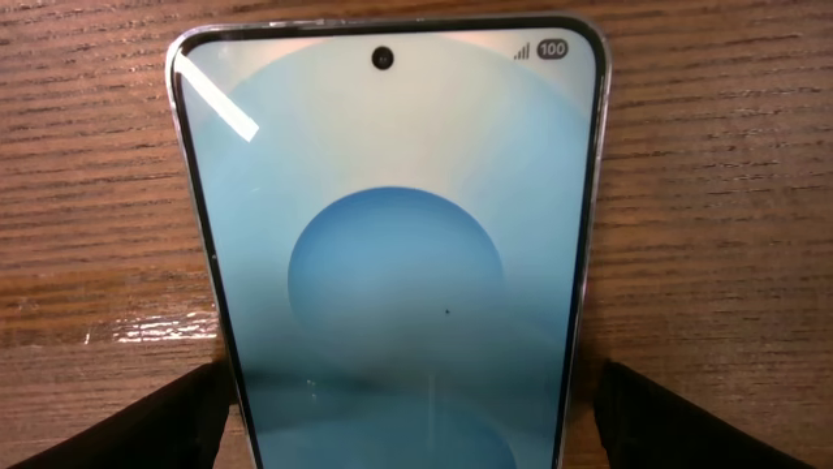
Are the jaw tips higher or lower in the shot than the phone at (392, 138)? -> The jaw tips are lower in the shot.
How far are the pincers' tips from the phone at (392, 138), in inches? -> 2.2 in in a straight line.
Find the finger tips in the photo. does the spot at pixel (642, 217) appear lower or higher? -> In the photo, the spot at pixel (642, 217) appears higher than the finger tips.
